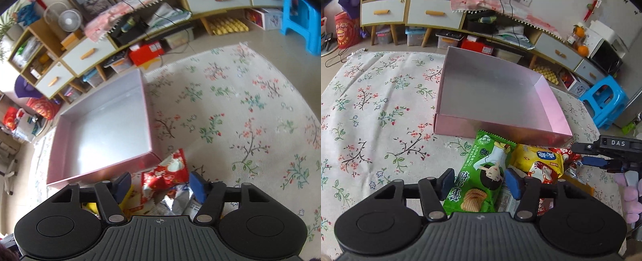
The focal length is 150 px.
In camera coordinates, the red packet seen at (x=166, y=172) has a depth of 17.6 centimetres.
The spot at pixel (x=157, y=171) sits 18.2 centimetres from the camera.
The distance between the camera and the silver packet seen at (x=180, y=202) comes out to 16.6 centimetres.
